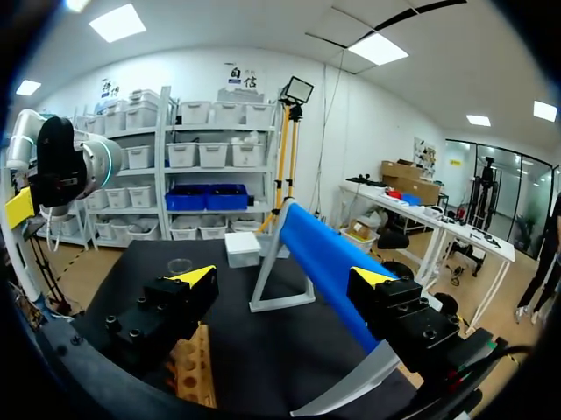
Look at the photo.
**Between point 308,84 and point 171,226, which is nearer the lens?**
point 308,84

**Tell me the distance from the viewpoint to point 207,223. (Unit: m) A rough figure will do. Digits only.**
2.0

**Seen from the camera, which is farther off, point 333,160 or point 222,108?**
point 333,160

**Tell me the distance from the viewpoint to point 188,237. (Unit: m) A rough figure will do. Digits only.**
1.7

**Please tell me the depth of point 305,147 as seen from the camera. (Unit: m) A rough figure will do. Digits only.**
2.5

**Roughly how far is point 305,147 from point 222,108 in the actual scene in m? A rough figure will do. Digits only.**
1.3

